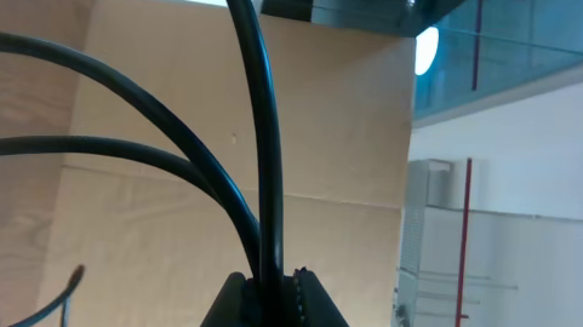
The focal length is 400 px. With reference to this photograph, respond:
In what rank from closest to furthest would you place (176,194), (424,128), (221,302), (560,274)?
(221,302), (176,194), (424,128), (560,274)

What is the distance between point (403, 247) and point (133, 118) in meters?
3.056

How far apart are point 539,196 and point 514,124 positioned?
94.8 centimetres

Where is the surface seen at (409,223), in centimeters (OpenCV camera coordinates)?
(101.8, 52.1, 352.8)

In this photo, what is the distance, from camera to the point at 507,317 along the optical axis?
313.8 cm

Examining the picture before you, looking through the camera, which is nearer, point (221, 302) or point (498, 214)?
point (221, 302)

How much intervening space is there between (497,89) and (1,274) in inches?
65.28

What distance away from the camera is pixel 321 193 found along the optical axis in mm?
919

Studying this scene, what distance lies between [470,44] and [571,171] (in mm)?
1563

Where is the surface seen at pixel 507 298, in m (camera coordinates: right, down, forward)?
(1.645, 1.033, 3.139)

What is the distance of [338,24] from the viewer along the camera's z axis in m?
0.963

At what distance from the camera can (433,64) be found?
3.417 metres

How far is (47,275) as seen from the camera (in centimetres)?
81.5

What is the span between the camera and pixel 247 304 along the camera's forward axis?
81 mm

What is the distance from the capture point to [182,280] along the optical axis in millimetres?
862

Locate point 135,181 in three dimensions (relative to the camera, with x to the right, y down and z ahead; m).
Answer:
(-0.348, 0.039, 0.855)

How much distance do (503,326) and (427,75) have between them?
2.078 metres

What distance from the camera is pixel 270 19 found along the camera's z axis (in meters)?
0.918

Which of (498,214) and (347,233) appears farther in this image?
(498,214)

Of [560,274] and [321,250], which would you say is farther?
[560,274]

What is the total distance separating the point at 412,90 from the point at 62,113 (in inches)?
31.37

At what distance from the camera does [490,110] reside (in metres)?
1.654

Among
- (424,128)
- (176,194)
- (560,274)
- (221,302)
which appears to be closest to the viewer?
(221,302)
